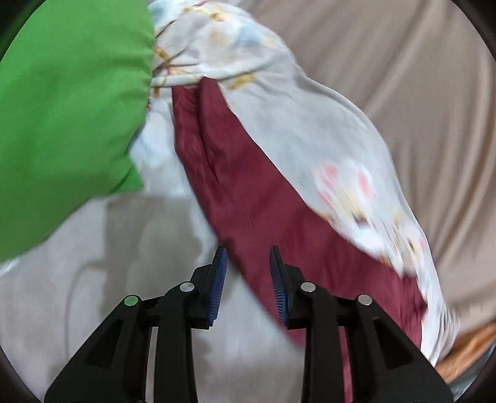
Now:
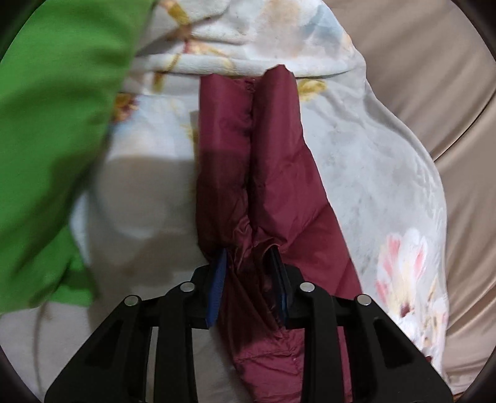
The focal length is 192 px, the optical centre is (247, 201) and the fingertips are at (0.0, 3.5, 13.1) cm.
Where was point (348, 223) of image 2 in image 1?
[281, 154]
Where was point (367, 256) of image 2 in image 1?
[303, 175]
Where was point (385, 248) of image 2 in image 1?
[320, 170]
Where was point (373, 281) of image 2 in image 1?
[316, 193]
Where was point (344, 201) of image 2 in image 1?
[274, 142]
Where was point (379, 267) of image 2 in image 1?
[317, 182]
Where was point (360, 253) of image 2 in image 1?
[294, 171]
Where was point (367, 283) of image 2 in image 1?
[309, 194]
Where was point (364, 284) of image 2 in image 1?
[305, 195]
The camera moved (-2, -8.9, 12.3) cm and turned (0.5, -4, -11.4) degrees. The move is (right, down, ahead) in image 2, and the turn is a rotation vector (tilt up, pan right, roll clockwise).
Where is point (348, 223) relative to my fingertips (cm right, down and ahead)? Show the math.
Same point in image 1: (281, 154)
Lens distortion: too large to triangulate
Estimated depth ~ 19.0 cm
Right of the camera ~ 11.2 cm
Down from the camera ~ 2.4 cm
Offset = (right, down, depth) - fingertips = (11.2, 2.4, 19.0) - (0.0, 3.5, 13.1) = (11.2, -1.1, 5.9) cm
Would the fingertips close on that exact spot? no
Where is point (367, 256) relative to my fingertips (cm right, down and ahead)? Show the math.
Same point in image 1: (303, 175)
Lens distortion: too large to triangulate
Estimated depth ~ 19.2 cm
Right of the camera ~ 14.6 cm
Down from the camera ~ 6.7 cm
Offset = (right, down, depth) - fingertips = (14.6, 6.7, 19.2) - (0.0, 3.5, 13.1) = (14.6, 3.2, 6.1) cm
Would the fingertips close on that exact spot? no
